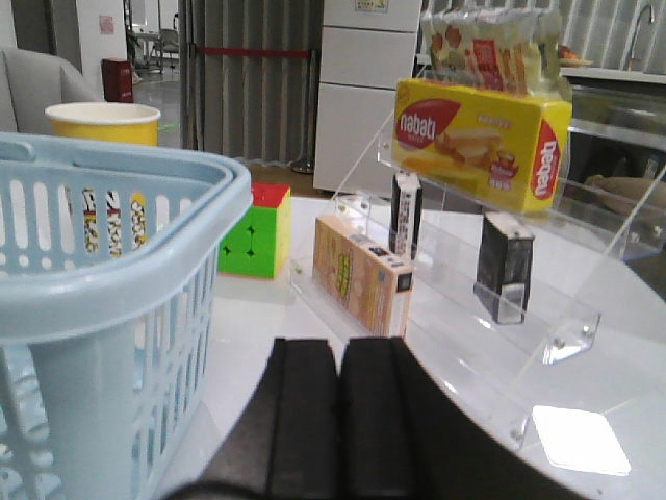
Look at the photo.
Is the slim black-and-white packet at (405, 214) at less than 240 millimeters from the camera?
a. Yes
b. No
b

Say the depth of the tan box at (362, 273).
a. 503 millimeters
b. 815 millimeters
c. 311 millimeters
a

What distance is the nabati box at (484, 142) from the camera at?
a. 259 millimeters
b. 849 millimeters
c. 469 millimeters
c

Who's farther from the camera here, the colour cube at (255, 231) or the point at (158, 243)?
a. the point at (158, 243)
b. the colour cube at (255, 231)
b

Let me know the depth of the point at (586, 363).
a. 1084 millimeters
b. 502 millimeters
b

